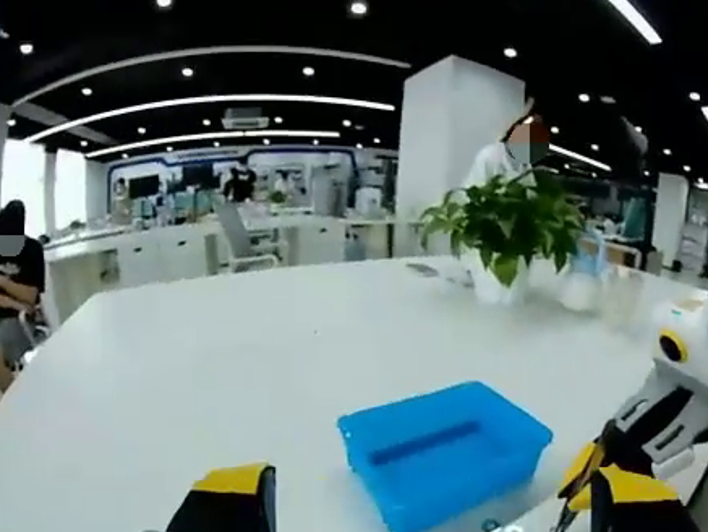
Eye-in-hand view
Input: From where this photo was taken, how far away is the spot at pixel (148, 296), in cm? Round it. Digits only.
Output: 88
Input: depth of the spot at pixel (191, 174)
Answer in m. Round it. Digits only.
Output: 4.68
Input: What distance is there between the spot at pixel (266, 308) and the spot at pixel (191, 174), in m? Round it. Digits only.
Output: 4.80
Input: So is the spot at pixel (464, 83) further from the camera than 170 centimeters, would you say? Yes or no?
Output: yes
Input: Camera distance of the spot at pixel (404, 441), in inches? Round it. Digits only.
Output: 13
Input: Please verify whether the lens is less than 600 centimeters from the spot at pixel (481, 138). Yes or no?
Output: yes
